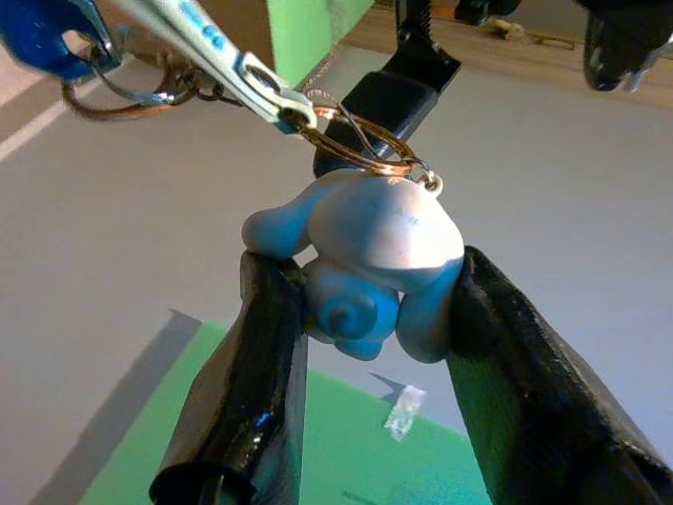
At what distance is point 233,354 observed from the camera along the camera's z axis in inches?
2.57

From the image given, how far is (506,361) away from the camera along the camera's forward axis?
2.58 inches

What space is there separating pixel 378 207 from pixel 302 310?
2.6 cm

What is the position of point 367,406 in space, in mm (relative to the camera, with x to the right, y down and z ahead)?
(34, 168, 445)

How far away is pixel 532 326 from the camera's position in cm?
6.9

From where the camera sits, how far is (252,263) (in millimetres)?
92

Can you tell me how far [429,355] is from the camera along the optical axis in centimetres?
8.8

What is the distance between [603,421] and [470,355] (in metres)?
0.02

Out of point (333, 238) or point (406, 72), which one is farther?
point (406, 72)

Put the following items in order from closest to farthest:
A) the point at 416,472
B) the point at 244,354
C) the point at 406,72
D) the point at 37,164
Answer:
the point at 244,354 < the point at 406,72 < the point at 416,472 < the point at 37,164

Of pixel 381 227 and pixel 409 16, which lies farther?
pixel 409 16

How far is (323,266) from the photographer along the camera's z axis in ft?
0.28

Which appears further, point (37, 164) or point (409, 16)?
point (37, 164)

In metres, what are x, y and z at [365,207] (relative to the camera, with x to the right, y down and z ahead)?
(0.006, -0.007, 0.082)

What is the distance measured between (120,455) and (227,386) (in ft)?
1.48

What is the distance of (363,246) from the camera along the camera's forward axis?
8.0 cm

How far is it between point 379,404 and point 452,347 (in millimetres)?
390

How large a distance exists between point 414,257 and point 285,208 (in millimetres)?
30

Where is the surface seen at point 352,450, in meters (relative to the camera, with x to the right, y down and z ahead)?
(0.017, 0.201, 0.418)

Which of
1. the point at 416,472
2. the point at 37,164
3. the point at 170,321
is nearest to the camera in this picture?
the point at 416,472

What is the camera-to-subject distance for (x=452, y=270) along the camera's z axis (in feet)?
0.28

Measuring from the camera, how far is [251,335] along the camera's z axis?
0.226 feet

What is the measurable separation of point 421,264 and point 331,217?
0.065 feet
